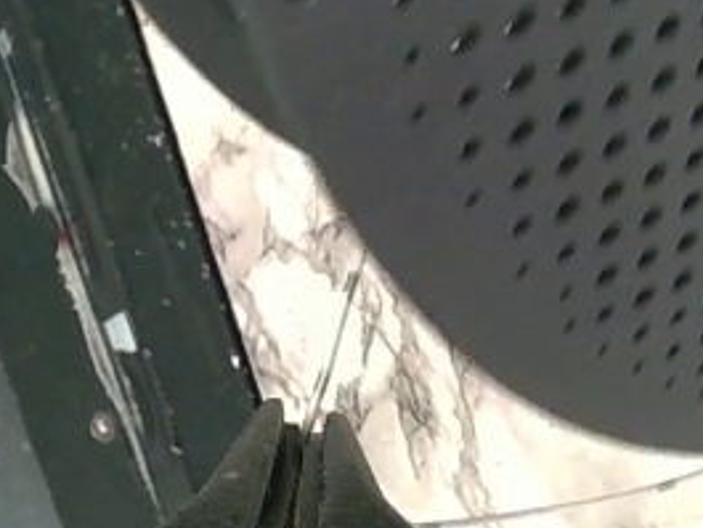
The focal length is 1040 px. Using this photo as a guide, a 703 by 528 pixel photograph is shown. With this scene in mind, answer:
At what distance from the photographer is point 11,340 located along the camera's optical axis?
1.488ft

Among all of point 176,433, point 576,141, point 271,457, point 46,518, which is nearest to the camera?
point 576,141

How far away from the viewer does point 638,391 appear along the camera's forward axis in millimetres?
102

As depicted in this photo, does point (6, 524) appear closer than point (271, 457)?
No

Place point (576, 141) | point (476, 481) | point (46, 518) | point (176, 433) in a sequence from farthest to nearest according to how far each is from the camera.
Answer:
point (46, 518), point (176, 433), point (476, 481), point (576, 141)

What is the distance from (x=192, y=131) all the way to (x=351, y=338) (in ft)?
0.315

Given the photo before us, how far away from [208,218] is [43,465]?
0.153 meters

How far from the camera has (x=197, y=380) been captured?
16.13 inches

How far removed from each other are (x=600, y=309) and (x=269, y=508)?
38mm

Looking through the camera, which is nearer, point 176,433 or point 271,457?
point 271,457

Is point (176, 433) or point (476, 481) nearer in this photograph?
point (476, 481)

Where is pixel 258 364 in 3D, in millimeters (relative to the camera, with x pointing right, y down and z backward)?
(-35, 39, -394)

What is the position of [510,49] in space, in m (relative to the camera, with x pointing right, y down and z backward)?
(0.011, -0.015, -0.073)

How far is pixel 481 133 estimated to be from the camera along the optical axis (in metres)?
0.076

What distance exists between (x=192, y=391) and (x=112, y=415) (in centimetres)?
4.5

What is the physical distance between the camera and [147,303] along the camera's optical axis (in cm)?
41.4

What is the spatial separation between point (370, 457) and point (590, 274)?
0.979 feet

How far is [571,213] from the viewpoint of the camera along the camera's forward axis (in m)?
0.085

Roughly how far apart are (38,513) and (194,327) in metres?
0.137

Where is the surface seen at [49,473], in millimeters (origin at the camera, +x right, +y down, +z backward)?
(-135, 94, -461)

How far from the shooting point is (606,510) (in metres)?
0.340

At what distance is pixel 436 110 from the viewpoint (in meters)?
0.073

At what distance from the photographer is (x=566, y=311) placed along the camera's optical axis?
0.091 metres
